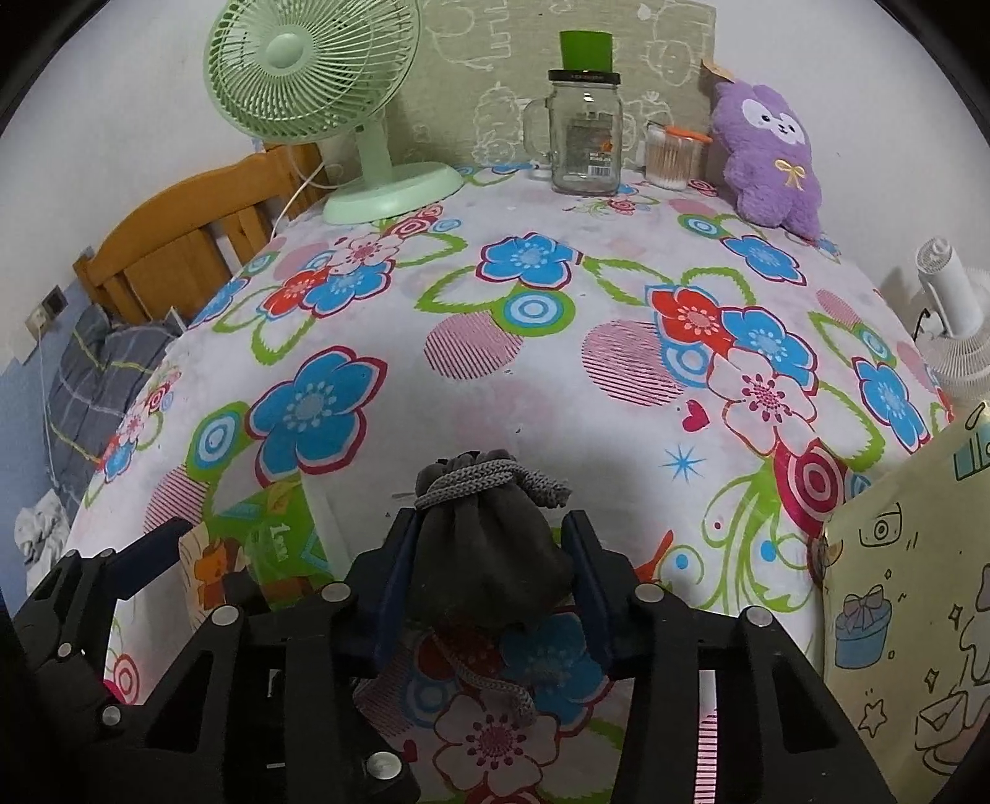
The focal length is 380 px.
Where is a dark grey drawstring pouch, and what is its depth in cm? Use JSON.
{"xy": [489, 568], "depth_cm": 9.7}
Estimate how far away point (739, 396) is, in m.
0.166
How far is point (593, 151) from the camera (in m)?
0.293
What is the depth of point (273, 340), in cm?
23.4
